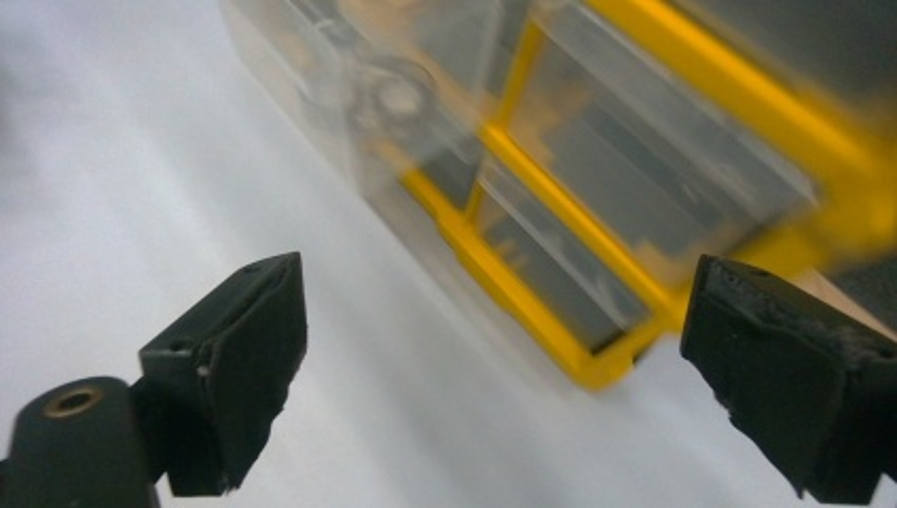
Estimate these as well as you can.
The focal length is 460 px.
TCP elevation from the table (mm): 197
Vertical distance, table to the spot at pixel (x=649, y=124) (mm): 180
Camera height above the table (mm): 296
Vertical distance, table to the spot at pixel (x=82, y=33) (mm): 0
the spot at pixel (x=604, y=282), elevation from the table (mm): 103
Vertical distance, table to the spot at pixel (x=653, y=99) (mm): 189
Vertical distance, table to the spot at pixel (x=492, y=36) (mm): 166
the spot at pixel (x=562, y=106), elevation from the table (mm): 158
